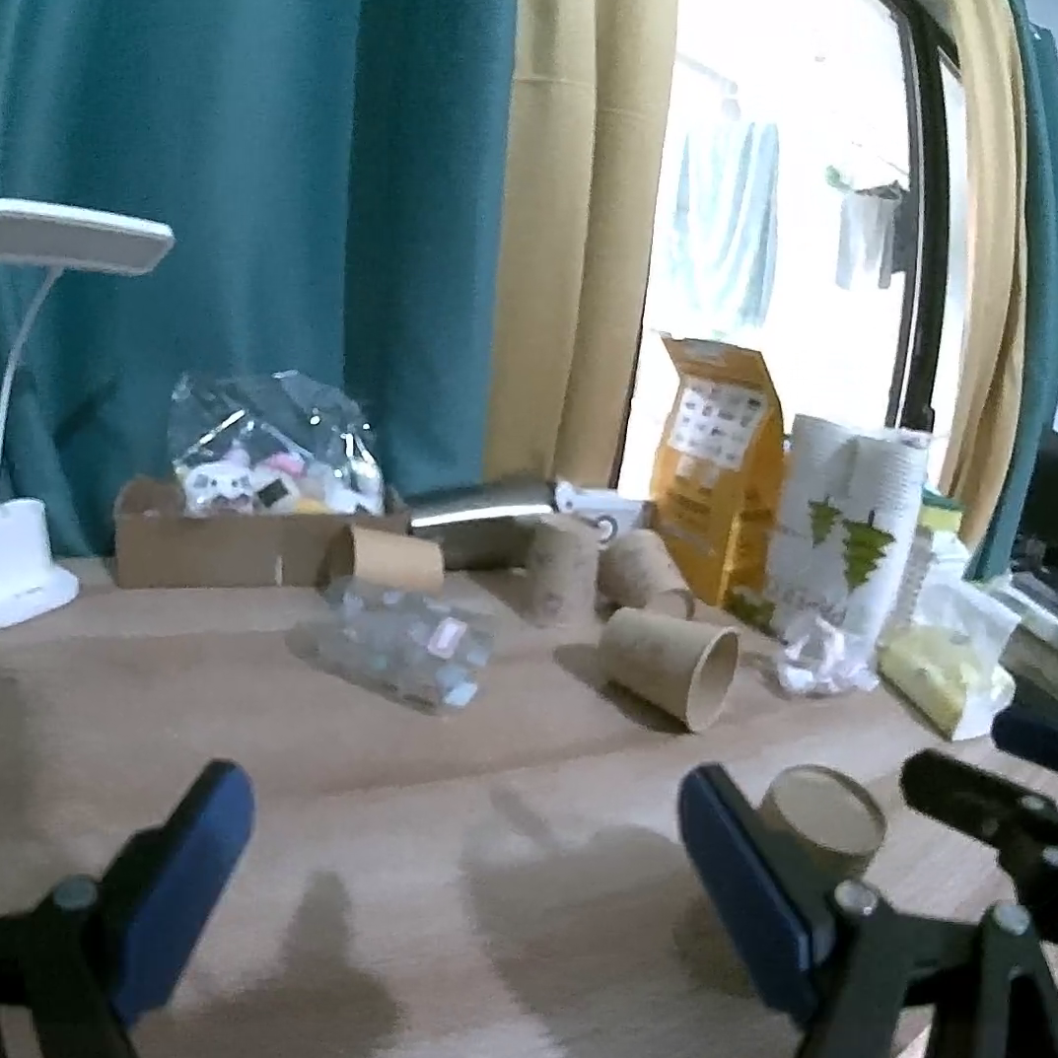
What would you say the width of the brown paper cup near (681, 666) is, in millimeters? Digits only.
Answer: 58
Which object, the brown paper cup near (681, 666) or the cardboard box near (161, 546), has more distance to the camera?
Answer: cardboard box
How far is the cardboard box near (161, 546) away from the white desk lamp near (8, 577), in millimeters? Digits only.
Answer: 140
